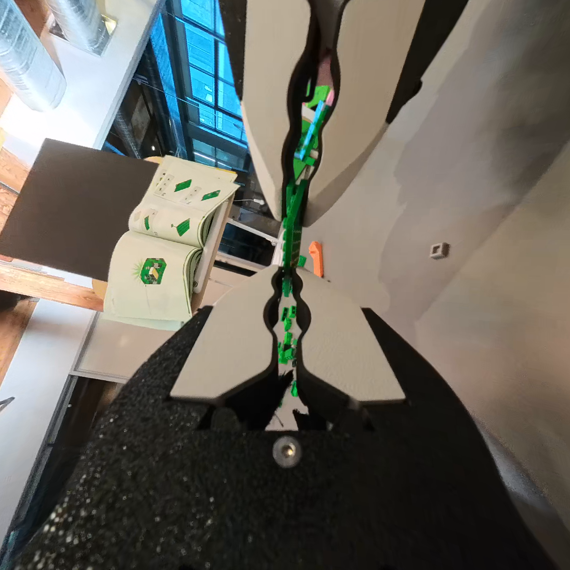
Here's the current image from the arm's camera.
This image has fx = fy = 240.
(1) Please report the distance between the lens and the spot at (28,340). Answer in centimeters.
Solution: That's 309.6 cm.
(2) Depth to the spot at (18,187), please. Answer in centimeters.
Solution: Roughly 286.3 cm.
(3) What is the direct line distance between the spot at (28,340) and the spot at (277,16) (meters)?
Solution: approx 4.547 m
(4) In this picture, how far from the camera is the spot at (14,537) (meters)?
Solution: 2.940 m, roughly.
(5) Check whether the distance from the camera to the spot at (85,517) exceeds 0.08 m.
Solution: Nope.
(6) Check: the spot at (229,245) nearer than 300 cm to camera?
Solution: Nope.
